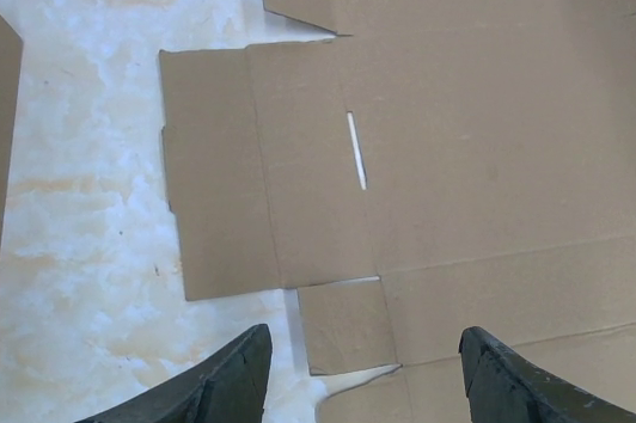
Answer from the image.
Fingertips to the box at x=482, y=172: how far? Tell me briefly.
The gap between the jaw tips and the box at x=482, y=172 is about 22.0cm.
